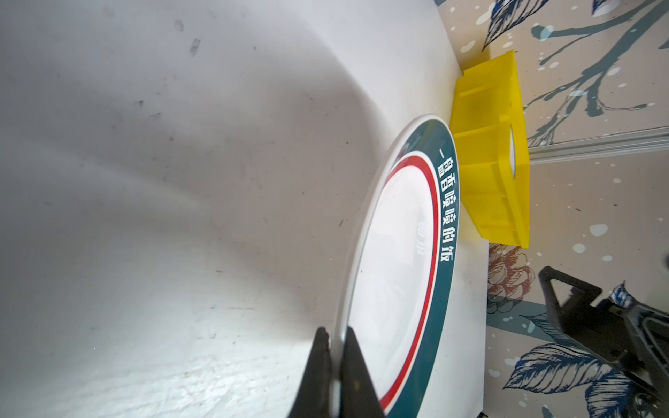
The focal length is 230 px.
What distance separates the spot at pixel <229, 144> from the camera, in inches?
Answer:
5.7 inches
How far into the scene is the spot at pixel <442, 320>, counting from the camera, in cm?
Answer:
23.5 centimeters
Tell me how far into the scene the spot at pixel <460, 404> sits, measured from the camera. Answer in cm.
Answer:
47.4 centimeters
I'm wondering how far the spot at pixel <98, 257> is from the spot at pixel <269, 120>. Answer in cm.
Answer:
11.5 centimeters
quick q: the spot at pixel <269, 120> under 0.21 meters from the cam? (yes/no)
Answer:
Yes
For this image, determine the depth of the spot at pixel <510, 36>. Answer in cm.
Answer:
47.1 centimeters
